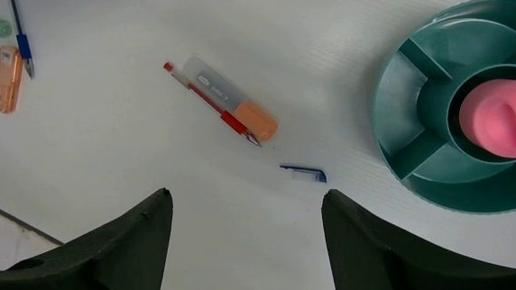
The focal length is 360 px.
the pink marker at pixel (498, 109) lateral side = right
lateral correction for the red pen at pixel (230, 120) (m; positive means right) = -0.02
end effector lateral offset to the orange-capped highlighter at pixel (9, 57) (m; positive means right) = -0.29
